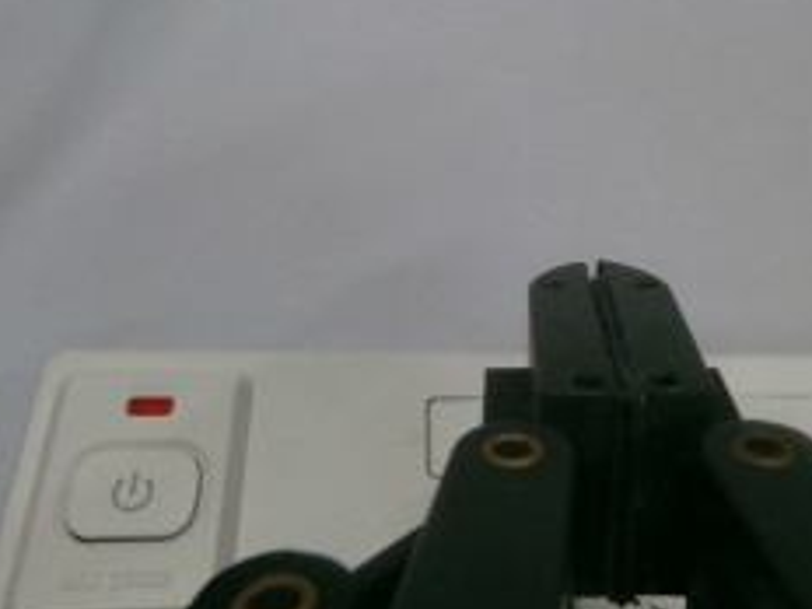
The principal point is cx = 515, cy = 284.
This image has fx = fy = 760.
Tell me the x, y and z of the power button as seen from the camera, in mm, with x right, y down, z forward.
(-56, 30, 111)
From the gripper camera's point of view, where exactly is the small red light? Please answer with x, y, z in mm using the axes x right, y down, z forward.
(-58, 19, 118)
